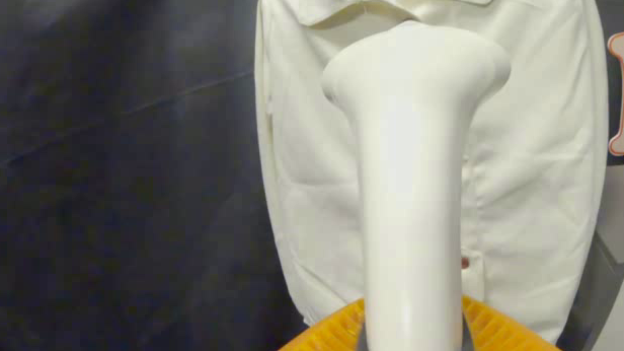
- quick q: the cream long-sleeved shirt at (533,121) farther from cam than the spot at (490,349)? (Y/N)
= Y
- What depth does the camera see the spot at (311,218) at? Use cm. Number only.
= 40
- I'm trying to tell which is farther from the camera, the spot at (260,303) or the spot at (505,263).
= spot at (260,303)
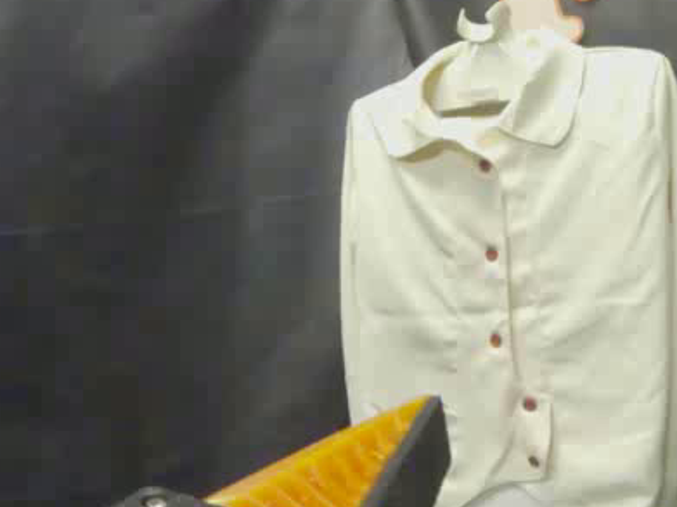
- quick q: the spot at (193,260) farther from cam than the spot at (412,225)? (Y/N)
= Y
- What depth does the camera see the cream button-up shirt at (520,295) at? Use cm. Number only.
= 55
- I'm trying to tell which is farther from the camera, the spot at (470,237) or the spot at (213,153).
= spot at (213,153)
